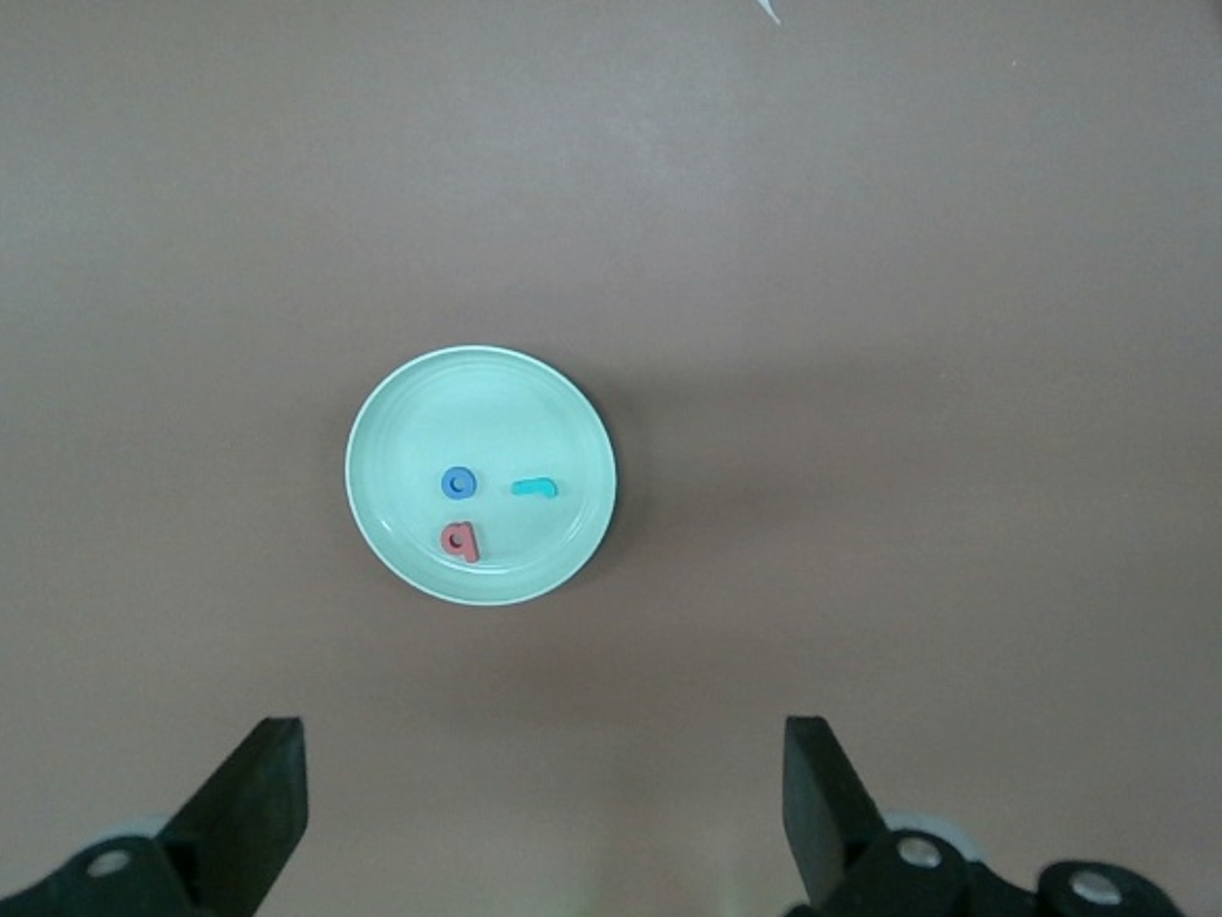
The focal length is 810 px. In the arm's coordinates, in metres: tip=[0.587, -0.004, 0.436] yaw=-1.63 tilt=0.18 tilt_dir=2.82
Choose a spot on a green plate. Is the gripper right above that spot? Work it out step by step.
Green plate: at (555, 413)
Spot straight below the gripper: (611, 354)
Error right in the image: about -0.043 m
Error up in the image: about -0.042 m
Image right, in the arm's axes = (cos(yaw), sin(yaw)) = (cos(-1.63), sin(-1.63)) = (-0.059, -0.998)
Image up, in the arm's axes = (-sin(yaw), cos(yaw)) = (0.998, -0.059)
Move = error right * image right + error up * image up = -0.043 * (-0.059, -0.998) + (-0.042) * (0.998, -0.059) = (-0.039, 0.045) m
Target = tip + move = (0.587, -0.004) + (-0.039, 0.045) = (0.548, 0.041) m
Distance to move = sqrt((-0.039)^2 + 0.045^2) = 0.060 m
Lined up (within 0.02 m)? 0.060 >= 0.02, so no
